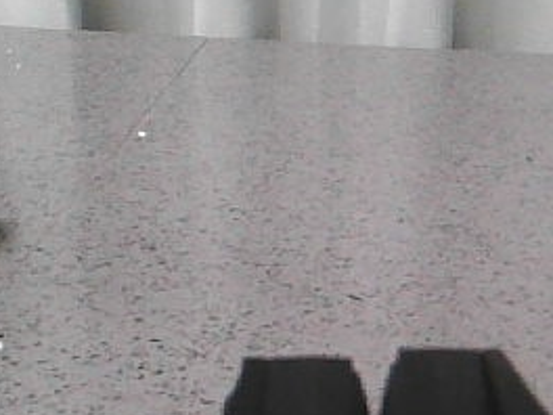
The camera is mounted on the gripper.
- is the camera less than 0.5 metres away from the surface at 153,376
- yep
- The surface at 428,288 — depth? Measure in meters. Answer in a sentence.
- Its depth is about 0.372 metres.
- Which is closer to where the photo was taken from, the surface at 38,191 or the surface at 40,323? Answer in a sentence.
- The surface at 40,323 is closest.
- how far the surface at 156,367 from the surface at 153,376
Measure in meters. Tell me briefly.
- roughly 0.004 metres
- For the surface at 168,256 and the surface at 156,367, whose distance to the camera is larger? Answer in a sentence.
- The more distant is the surface at 168,256.
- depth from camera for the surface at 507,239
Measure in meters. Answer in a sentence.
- It's 0.411 metres away.
